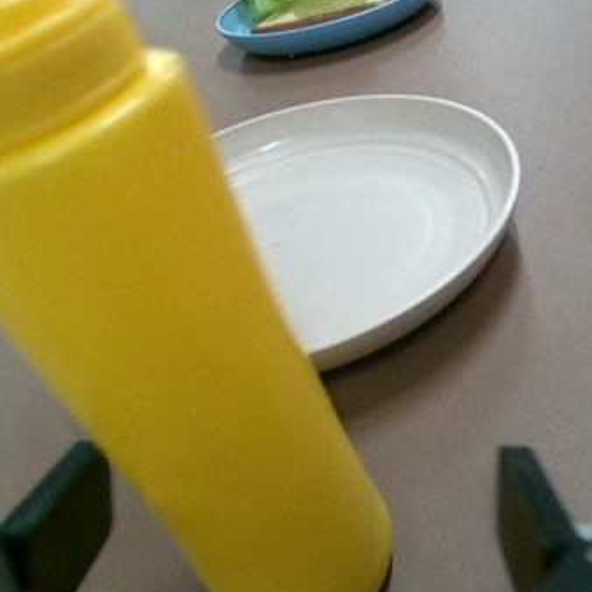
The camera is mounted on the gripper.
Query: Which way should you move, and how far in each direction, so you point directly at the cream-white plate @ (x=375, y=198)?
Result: Adjust 2.2 cm right and 5.0 cm up.
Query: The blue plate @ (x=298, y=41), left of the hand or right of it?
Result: It's left for the blue plate @ (x=298, y=41).
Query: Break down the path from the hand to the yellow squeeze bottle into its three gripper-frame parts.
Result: Head 2.7 cm left, 7.3 cm up and 6.9 cm back.
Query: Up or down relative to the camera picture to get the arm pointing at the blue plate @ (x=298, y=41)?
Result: Should be up.
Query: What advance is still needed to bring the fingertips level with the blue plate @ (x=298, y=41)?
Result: 36.4 cm along the approach axis.
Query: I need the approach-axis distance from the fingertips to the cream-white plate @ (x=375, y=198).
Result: Looks like 15.0 cm.
